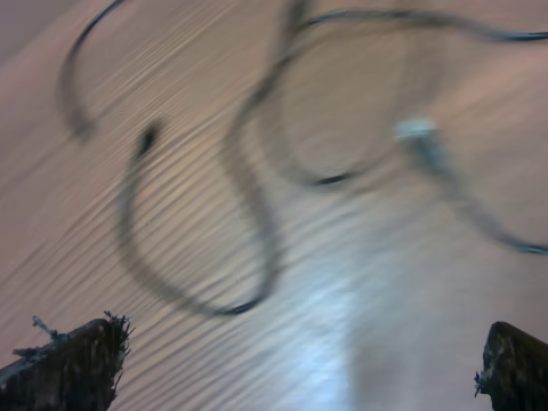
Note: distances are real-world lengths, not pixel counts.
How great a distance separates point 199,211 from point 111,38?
0.24 meters

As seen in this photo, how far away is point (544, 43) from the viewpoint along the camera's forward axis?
238 mm

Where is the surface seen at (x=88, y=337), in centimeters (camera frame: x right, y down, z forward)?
(-4.0, 2.9, 8.4)

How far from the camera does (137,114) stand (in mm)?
354

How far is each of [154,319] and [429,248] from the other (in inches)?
8.02

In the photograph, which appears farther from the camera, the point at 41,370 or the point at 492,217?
the point at 492,217

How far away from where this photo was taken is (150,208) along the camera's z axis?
316 mm

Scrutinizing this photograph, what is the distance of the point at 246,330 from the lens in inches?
10.08

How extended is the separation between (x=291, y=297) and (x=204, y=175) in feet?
0.40

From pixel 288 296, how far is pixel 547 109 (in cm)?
21.2

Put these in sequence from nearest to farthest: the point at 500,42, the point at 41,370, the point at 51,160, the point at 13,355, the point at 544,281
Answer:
the point at 41,370
the point at 544,281
the point at 500,42
the point at 13,355
the point at 51,160

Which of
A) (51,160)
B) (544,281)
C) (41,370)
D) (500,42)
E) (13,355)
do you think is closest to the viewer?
(41,370)

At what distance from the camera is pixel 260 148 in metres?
0.29

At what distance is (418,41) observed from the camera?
27.4 cm

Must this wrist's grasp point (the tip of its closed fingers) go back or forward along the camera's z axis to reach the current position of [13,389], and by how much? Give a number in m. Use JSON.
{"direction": "back", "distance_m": 0.030}

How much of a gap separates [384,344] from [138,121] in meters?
0.28

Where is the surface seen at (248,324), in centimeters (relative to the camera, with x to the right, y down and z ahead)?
(-1.7, 8.2, 25.7)

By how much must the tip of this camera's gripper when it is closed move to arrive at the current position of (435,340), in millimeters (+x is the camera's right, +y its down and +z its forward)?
(88, 46, 118)

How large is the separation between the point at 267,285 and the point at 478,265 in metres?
0.14

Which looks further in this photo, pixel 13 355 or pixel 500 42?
pixel 13 355

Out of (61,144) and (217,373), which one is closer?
(217,373)

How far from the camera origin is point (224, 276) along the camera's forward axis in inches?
10.77

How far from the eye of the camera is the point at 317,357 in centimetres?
23.4

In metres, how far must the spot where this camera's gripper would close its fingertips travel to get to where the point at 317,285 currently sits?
0.15

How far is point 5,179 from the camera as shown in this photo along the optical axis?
39.0 cm

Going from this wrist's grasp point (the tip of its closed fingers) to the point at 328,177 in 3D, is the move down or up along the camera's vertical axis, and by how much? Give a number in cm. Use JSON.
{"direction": "up", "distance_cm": 5.5}

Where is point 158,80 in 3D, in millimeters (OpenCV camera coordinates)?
(-108, -118, 358)
